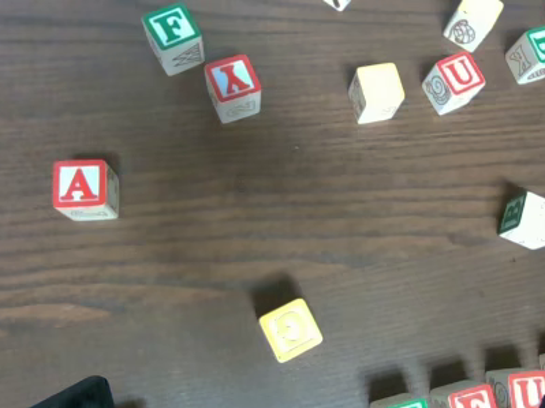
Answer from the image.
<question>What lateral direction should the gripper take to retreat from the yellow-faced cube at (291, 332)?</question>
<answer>Right</answer>
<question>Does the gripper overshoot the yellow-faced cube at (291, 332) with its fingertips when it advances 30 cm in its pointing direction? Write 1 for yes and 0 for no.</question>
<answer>1</answer>
